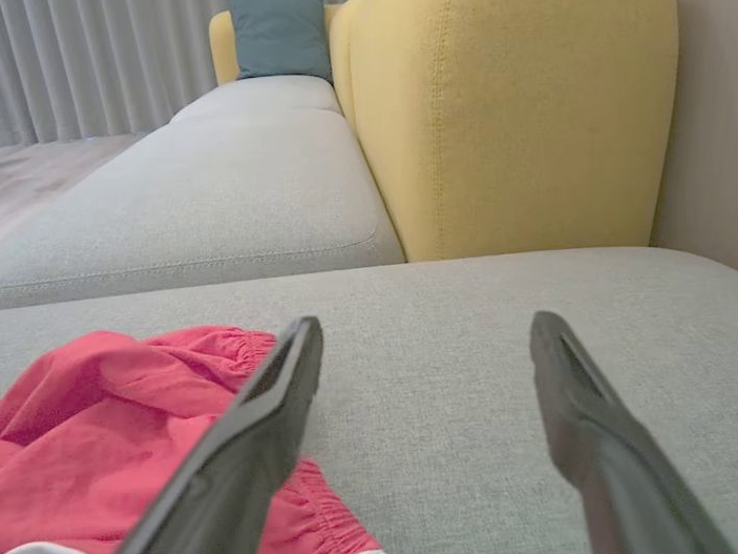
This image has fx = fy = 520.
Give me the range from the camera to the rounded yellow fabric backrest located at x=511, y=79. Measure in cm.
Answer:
around 53.5 cm
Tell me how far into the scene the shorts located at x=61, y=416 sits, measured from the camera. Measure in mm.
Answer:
around 251 mm
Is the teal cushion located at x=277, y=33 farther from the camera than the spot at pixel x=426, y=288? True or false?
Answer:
true
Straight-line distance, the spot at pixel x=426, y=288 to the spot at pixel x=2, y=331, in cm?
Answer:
around 34.2 cm
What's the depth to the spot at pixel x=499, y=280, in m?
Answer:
around 0.444 m
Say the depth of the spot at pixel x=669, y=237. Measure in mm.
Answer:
around 633 mm
